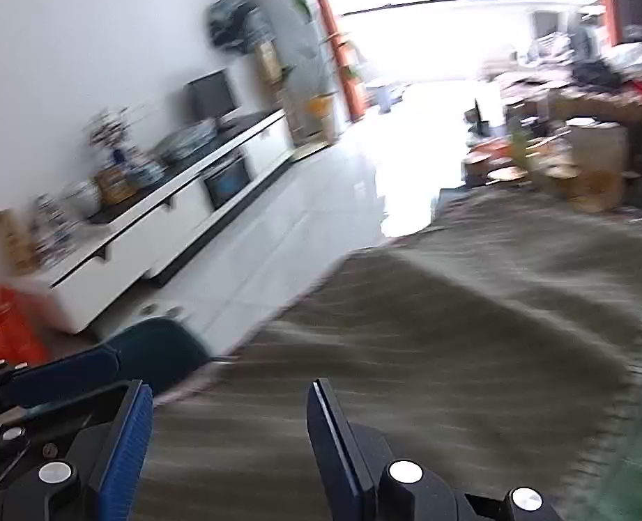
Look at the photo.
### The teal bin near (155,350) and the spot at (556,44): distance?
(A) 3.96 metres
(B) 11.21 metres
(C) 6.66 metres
(A)

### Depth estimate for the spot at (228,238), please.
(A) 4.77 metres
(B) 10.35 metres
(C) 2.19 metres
(C)

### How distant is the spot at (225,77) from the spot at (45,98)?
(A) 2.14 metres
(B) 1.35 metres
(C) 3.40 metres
(B)

